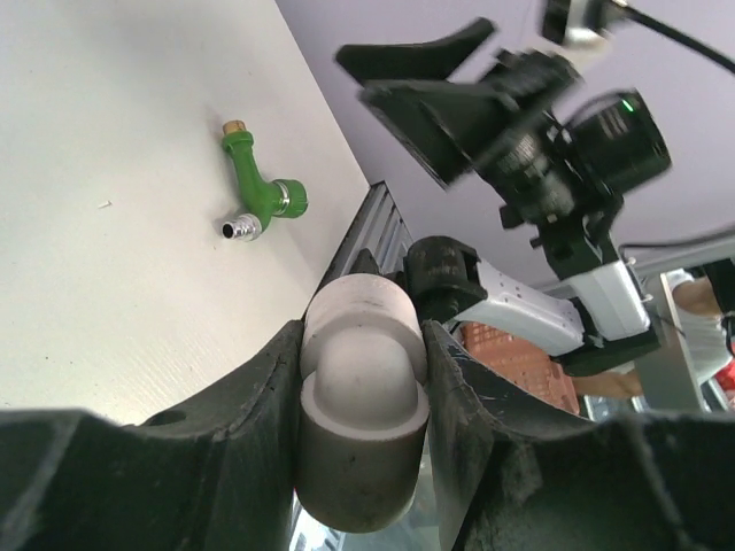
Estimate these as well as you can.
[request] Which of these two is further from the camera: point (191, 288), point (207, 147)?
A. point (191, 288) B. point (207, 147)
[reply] B. point (207, 147)
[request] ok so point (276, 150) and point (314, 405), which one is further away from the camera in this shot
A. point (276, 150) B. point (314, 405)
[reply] A. point (276, 150)
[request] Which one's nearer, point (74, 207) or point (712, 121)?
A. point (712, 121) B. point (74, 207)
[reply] B. point (74, 207)
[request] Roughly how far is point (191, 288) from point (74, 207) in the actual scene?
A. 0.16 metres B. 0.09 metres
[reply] B. 0.09 metres
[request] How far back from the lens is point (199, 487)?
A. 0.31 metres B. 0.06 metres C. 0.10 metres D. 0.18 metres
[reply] B. 0.06 metres
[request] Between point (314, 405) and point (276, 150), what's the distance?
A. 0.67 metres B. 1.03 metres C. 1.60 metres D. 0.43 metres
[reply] D. 0.43 metres
